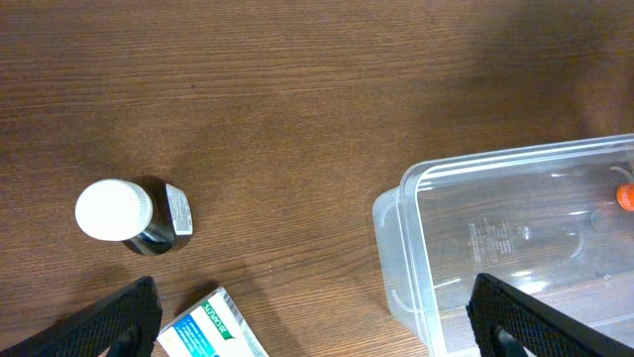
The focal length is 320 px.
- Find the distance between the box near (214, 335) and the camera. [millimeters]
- Estimated at 222 mm.
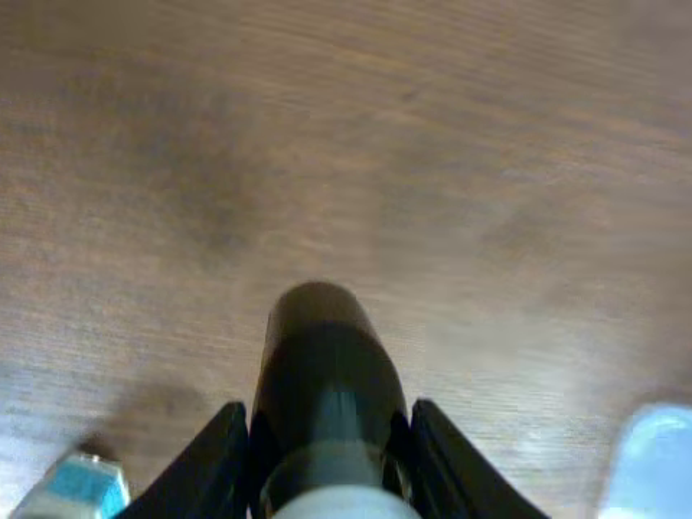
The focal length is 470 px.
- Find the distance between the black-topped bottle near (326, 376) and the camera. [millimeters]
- Estimated at 91 mm.
